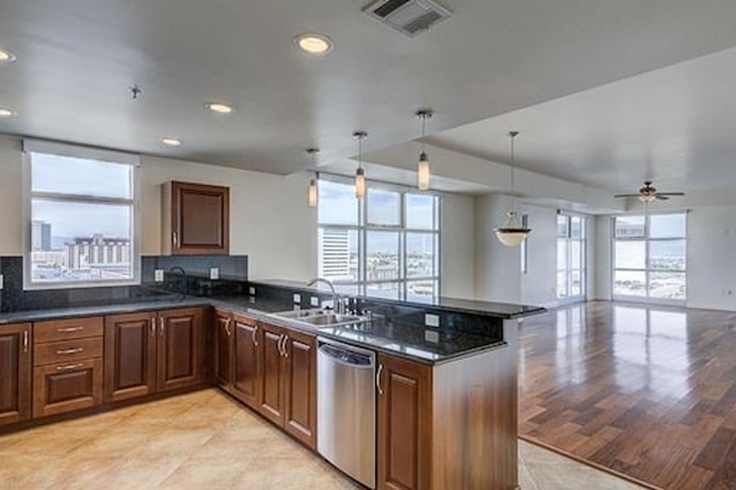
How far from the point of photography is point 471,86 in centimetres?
243

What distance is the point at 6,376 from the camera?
3.41 metres

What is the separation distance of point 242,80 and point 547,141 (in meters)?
3.86

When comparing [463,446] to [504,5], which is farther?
[463,446]

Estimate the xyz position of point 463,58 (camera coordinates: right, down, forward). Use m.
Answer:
(0.49, -0.95, 2.07)

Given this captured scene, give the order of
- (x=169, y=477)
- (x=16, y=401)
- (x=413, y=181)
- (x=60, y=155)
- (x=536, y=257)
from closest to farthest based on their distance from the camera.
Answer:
(x=169, y=477) < (x=16, y=401) < (x=60, y=155) < (x=413, y=181) < (x=536, y=257)

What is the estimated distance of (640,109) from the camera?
3.73 metres

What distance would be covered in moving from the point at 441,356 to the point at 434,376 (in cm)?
11

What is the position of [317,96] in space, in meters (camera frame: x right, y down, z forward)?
(-0.32, -0.95, 2.69)

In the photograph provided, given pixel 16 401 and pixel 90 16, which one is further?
pixel 16 401

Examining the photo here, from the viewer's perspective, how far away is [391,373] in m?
2.31

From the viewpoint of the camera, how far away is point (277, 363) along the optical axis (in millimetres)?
3362

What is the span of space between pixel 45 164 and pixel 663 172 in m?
8.47

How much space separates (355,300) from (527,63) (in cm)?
216

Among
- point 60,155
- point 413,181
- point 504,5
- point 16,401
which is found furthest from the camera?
point 413,181

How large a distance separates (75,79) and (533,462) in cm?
375

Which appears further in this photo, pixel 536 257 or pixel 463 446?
pixel 536 257

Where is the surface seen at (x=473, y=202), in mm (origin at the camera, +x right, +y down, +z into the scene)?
(2116, -845, 8174)

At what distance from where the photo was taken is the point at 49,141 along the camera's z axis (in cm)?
401

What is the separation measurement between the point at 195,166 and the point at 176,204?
0.64 meters

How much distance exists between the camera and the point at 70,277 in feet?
13.8

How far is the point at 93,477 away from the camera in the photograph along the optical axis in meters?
2.81

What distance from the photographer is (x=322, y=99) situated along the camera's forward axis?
274 centimetres
